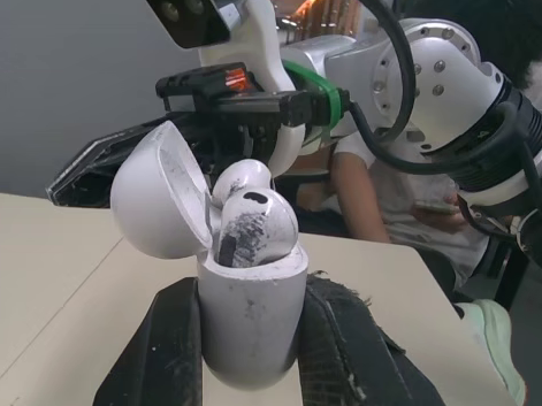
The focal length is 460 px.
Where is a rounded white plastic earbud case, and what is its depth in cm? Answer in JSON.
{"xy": [166, 214], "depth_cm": 8.6}
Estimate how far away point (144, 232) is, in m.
0.09
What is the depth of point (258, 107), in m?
0.18
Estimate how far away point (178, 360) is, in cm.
6.7
